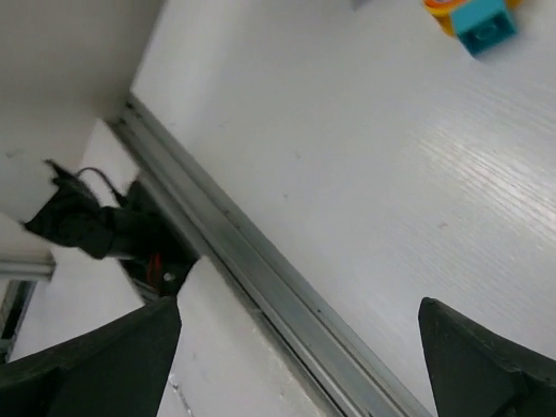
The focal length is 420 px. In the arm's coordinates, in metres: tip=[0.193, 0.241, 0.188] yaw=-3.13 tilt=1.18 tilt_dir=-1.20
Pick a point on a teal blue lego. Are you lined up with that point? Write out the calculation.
Teal blue lego: pixel (483, 21)
Going straight down, the gripper lands at: (474, 318)
Gap right in the picture ≈ 0.030 m
Gap up in the picture ≈ 0.188 m
Picture right, in the arm's axes = (cos(yaw), sin(yaw)) = (cos(-3.13), sin(-3.13)) = (-1.000, -0.012)
Picture up, in the arm's axes = (-sin(yaw), cos(yaw)) = (0.012, -1.000)
Move = gap right × picture right + gap up × picture up = 0.030 × (-1.000, -0.012) + 0.188 × (0.012, -1.000) = (-0.028, -0.188) m
Goal = tip + move = (0.193, 0.241) + (-0.028, -0.188) = (0.165, 0.053) m
Length of the move = √((-0.028)² + (-0.188)²) = 0.190 m
Lined up (within 0.02 m)? 0.190 ≥ 0.02, so no
